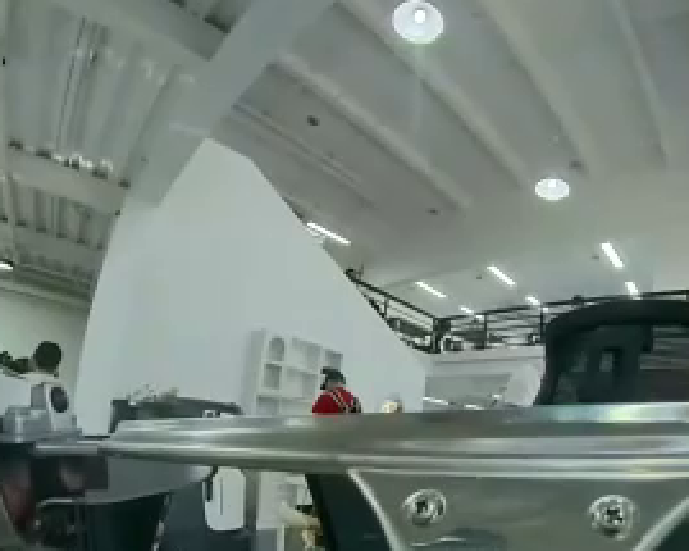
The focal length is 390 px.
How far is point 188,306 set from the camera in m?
3.546

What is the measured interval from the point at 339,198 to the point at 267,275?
3713 mm

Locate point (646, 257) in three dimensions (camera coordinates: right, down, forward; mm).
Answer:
(4524, -594, 4887)

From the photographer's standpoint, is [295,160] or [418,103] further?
[295,160]

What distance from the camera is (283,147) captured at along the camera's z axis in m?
7.131

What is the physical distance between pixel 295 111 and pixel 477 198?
340.9 centimetres

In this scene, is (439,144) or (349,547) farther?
(439,144)

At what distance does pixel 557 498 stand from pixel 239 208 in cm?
433.0

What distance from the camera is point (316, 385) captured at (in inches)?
171.83

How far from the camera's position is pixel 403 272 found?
25.805 feet

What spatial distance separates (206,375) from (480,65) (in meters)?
4.983

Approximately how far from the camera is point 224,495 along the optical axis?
236.8cm

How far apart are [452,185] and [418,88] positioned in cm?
186.3

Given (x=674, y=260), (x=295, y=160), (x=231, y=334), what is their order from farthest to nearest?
(x=295, y=160) > (x=674, y=260) > (x=231, y=334)

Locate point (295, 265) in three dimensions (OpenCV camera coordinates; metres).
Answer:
(-0.536, -0.116, 4.606)

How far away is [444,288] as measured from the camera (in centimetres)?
754.7

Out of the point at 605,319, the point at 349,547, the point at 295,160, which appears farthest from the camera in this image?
the point at 295,160

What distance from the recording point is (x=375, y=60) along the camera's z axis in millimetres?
5537

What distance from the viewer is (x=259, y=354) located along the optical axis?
400.5 cm

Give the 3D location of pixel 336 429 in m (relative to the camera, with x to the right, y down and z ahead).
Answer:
(-0.004, 0.045, 0.114)

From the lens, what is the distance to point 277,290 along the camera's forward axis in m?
4.344

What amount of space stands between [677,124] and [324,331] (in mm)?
5434
